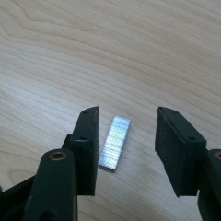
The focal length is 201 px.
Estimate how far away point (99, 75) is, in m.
0.16
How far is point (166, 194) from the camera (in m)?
0.12
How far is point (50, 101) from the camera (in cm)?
15.4
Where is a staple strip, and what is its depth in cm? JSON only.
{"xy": [114, 142], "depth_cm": 13.2}
